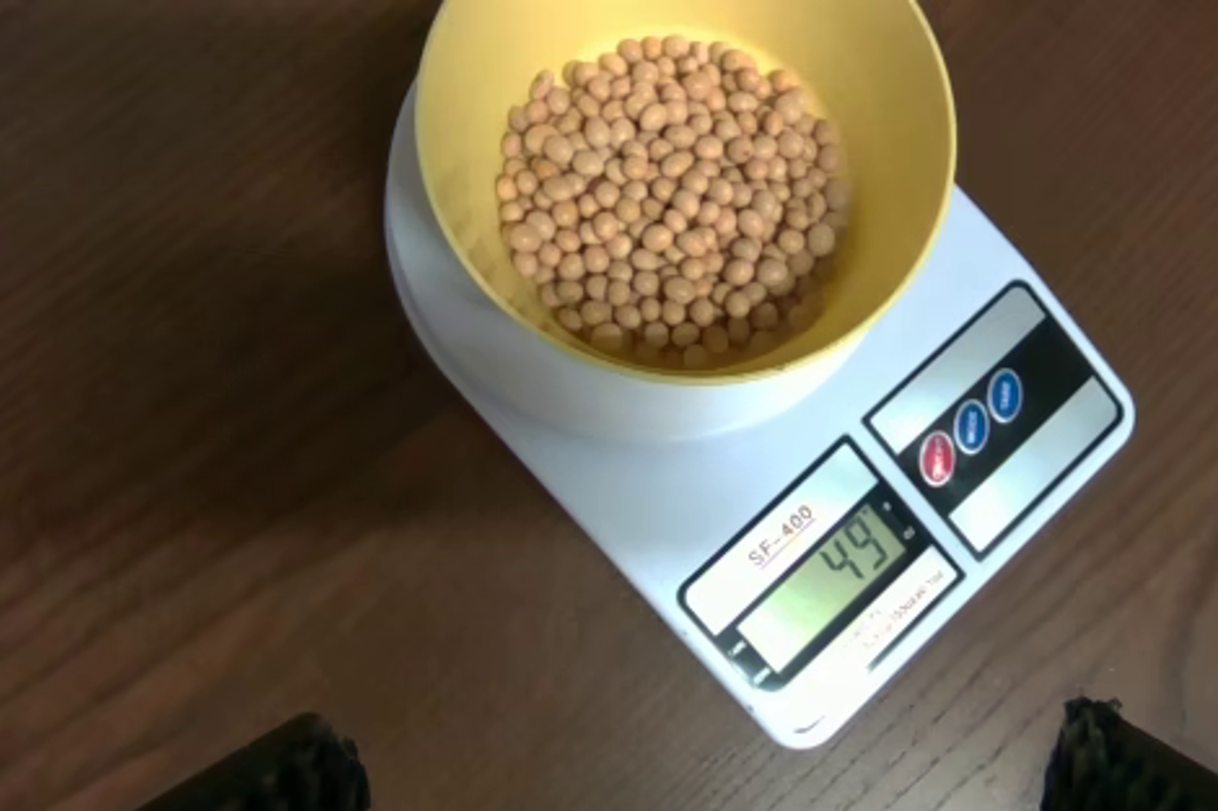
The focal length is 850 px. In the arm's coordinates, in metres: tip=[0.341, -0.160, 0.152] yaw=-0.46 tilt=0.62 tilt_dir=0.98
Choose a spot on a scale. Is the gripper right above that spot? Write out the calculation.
Scale: pixel (809, 529)
Where the gripper would land: (655, 666)
Offset right in the image ≈ 0.043 m
Offset up in the image ≈ 0.040 m
Image right, in the arm's axes = (cos(yaw), sin(yaw)) = (cos(-0.46), sin(-0.46)) = (0.896, -0.444)
Image up, in the arm's axes = (-sin(yaw), cos(yaw)) = (0.444, 0.896)
Move = offset right · image right + offset up · image up = 0.043 · (0.896, -0.444) + 0.040 · (0.444, 0.896) = (0.056, 0.017) m
New position = tip + move = (0.341, -0.160) + (0.056, 0.017) = (0.397, -0.143) m
Length of the move = √(0.056² + 0.017²) = 0.059 m
Lined up (within 0.02 m)? 0.059 ≥ 0.02, so no
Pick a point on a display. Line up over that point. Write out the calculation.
Display: pixel (861, 553)
Where the gripper would land: (655, 666)
Offset right in the image ≈ 0.058 m
Offset up in the image ≈ 0.033 m
Image right, in the arm's axes = (cos(yaw), sin(yaw)) = (cos(-0.46), sin(-0.46)) = (0.896, -0.444)
Image up, in the arm's axes = (-sin(yaw), cos(yaw)) = (0.444, 0.896)
Move = offset right · image right + offset up · image up = 0.058 · (0.896, -0.444) + 0.033 · (0.444, 0.896) = (0.067, 0.004) m
New position = tip + move = (0.341, -0.160) + (0.067, 0.004) = (0.408, -0.156) m
Length of the move = √(0.067² + 0.004²) = 0.067 m
Lined up before moving (within 0.02 m)? 0.067 ≥ 0.02, so no
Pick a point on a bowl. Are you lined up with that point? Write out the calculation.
Bowl: pixel (853, 47)
Where the gripper would land: (655, 666)
Offset right in the image ≈ 0.044 m
Offset up in the image ≈ 0.156 m
Image right, in the arm's axes = (cos(yaw), sin(yaw)) = (cos(-0.46), sin(-0.46)) = (0.896, -0.444)
Image up, in the arm's axes = (-sin(yaw), cos(yaw)) = (0.444, 0.896)
Move = offset right · image right + offset up · image up = 0.044 · (0.896, -0.444) + 0.156 · (0.444, 0.896) = (0.109, 0.120) m
New position = tip + move = (0.341, -0.160) + (0.109, 0.120) = (0.450, -0.040) m
Length of the move = √(0.109² + 0.120²) = 0.162 m
Lined up (within 0.02 m)? 0.162 ≥ 0.02, so no
